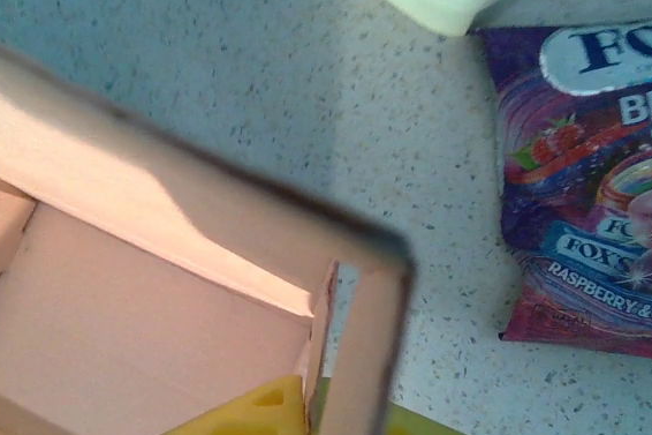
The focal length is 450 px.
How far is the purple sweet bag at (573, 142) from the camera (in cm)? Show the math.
Actual size ≈ 12.9 cm
Endpoints: (573, 28), (573, 345)
Size in the image = 345 − 28 = 317 px
Depth = focal length × actual size / size in the image = 450 × 12.9 / 317 = 18.3 cm
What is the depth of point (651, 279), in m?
0.161
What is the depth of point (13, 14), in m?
0.247
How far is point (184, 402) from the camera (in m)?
0.196
